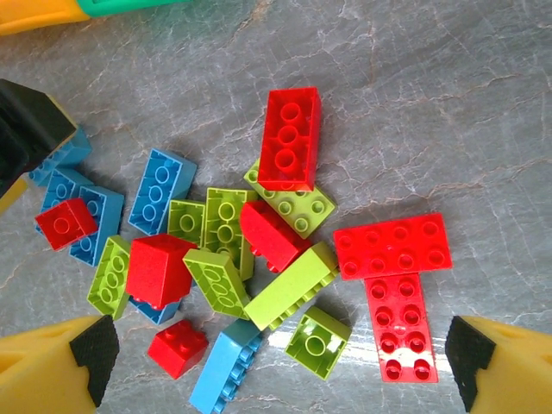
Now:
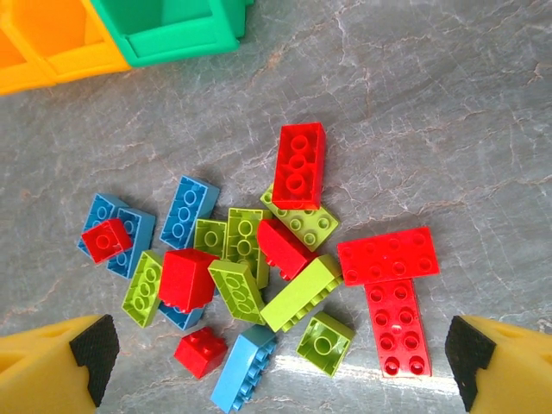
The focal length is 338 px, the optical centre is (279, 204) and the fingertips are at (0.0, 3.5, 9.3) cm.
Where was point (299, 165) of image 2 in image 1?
[290, 138]
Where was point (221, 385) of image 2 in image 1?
[201, 385]
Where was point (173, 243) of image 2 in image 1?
[144, 227]
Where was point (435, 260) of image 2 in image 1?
[448, 253]
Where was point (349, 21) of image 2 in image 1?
out of view
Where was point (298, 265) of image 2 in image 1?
[288, 255]
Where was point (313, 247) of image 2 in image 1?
[305, 233]
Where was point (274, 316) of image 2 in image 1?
[260, 314]
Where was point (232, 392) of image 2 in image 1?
[213, 394]
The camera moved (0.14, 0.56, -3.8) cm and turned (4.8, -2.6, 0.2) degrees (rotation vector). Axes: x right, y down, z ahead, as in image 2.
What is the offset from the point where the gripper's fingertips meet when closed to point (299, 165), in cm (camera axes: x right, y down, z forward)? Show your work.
In image 1: (290, 138)
Lens distortion: small
Corrected for the turn = (290, 138) rotated by (-4.8, 2.6, -0.2) degrees = (305, 167)
Disparity in x = 305 − 299 = 6 px, too small to triangulate
Estimated depth ≈ 25.8 cm
Right of the camera = (x − centre x) × depth ÷ focal length = (299 − 279) × 25.8 ÷ 338 = 1.5 cm
Down from the camera = (y − centre y) × depth ÷ focal length = (165 − 204) × 25.8 ÷ 338 = -3.0 cm
From the fingertips = (right, down, depth) − fingertips = (1.5, -3.0, 25.8) − (0.0, 3.5, 9.3) = (1.5, -6.5, 16.5) cm
Between the fingers? no
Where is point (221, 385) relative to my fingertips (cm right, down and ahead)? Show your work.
In image 1: (201, 385)
Lens distortion: small
Corrected for the turn = (201, 385) rotated by (-4.8, 2.6, -0.2) degrees = (214, 422)
Disparity in y = 422 − 385 = 37 px
Pixels from centre = 422 − 204 = 218 px
Depth = (focal length × move down − pixels from centre × move ahead) ÷ disparity = (338 × 0.56 − 218 × (-3.8)) ÷ 37 = (189.28 − (-828.4)) ÷ 37 = 1017.68 ÷ 37 = 27.5 cm
Right of the camera ≈ -4.8 cm
Down from the camera ≈ 14.9 cm
From the fingertips = (right, down, depth) − fingertips = (-4.8, 14.9, 27.5) − (0.0, 3.5, 9.3) = (-4.8, 11.4, 18.2) cm
Between the fingers? no
